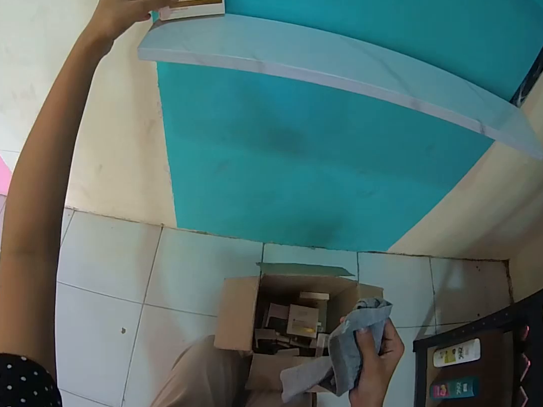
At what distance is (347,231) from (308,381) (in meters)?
0.557

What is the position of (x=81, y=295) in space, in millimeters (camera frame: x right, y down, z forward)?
(-501, 259, 693)

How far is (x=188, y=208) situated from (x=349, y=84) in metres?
0.572

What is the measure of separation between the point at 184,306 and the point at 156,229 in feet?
0.809

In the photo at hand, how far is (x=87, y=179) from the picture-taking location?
69.2cm

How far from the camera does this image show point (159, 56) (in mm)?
272

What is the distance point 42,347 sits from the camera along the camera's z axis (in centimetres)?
15.7

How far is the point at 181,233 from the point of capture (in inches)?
34.12

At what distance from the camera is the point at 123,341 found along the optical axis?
0.672m

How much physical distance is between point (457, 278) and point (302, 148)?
823mm

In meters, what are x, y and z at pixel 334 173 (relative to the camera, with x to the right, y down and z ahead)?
(0.134, -0.062, 0.644)

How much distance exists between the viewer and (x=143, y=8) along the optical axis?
253 mm

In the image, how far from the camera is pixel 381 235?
87.3cm

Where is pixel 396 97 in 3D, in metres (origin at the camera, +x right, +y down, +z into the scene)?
(0.147, -0.117, 0.319)

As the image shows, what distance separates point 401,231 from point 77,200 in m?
0.956

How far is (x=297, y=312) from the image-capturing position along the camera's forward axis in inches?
29.02

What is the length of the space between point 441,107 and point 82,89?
0.404m

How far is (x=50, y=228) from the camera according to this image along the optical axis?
21.4cm
